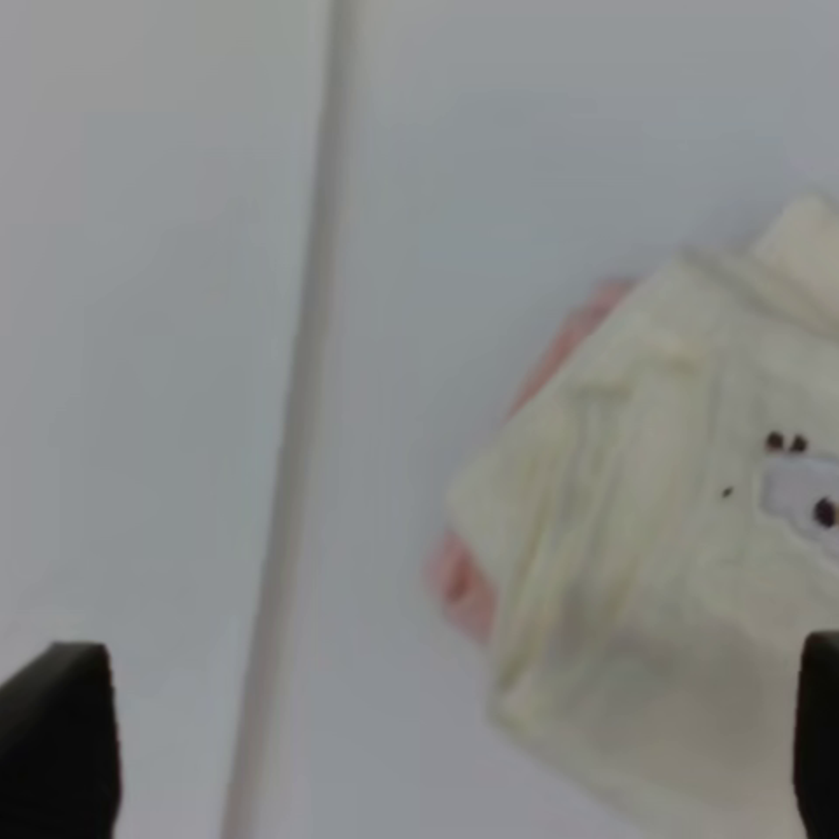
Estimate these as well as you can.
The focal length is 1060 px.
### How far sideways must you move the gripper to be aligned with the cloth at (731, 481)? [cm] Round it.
8 centimetres right

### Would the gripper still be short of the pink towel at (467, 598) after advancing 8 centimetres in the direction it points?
Yes

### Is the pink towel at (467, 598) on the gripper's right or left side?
Right

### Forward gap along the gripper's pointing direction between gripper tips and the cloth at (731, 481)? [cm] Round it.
15 centimetres

